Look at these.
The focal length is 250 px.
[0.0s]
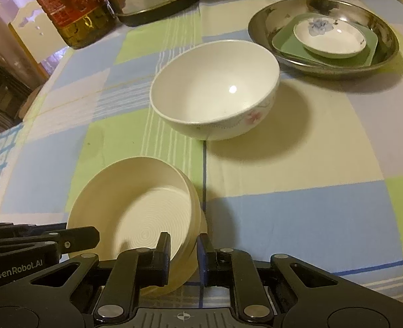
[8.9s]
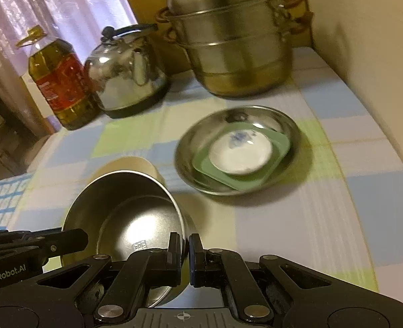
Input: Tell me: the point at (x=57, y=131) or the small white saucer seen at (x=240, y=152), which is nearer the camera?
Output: the small white saucer seen at (x=240, y=152)
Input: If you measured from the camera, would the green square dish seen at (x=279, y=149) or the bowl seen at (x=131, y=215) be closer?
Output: the bowl
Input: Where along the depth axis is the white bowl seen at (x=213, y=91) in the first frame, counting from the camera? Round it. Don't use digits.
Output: twenty-seven centimetres
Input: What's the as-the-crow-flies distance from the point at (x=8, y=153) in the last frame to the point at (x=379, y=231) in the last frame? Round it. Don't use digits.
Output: two hundred sixty-five centimetres
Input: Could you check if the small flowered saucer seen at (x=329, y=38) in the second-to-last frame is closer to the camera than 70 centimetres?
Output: yes
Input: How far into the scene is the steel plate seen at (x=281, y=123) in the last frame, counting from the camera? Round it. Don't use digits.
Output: forty-two centimetres
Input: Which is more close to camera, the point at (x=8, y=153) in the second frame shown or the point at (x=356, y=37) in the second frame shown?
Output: the point at (x=356, y=37) in the second frame shown
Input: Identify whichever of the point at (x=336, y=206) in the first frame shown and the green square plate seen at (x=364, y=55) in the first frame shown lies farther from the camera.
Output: the green square plate seen at (x=364, y=55) in the first frame shown
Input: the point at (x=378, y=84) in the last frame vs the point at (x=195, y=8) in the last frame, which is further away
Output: the point at (x=195, y=8) in the last frame
